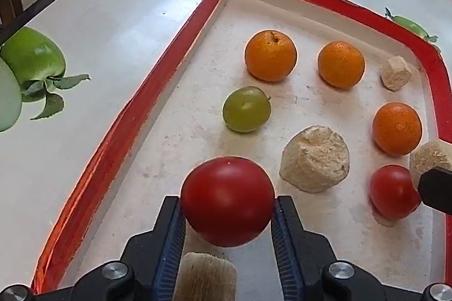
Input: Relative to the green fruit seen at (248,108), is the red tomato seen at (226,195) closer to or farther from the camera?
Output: closer
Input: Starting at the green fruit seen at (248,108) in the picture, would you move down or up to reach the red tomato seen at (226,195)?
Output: down
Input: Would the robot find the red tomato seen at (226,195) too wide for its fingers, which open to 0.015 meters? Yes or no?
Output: yes
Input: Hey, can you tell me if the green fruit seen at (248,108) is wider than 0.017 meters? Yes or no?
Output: yes
